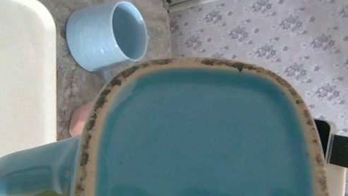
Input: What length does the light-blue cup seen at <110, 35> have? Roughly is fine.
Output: 13 centimeters.
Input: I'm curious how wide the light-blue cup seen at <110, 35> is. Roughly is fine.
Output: 9 centimeters.
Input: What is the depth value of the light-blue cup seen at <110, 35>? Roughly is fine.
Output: 38 centimeters.
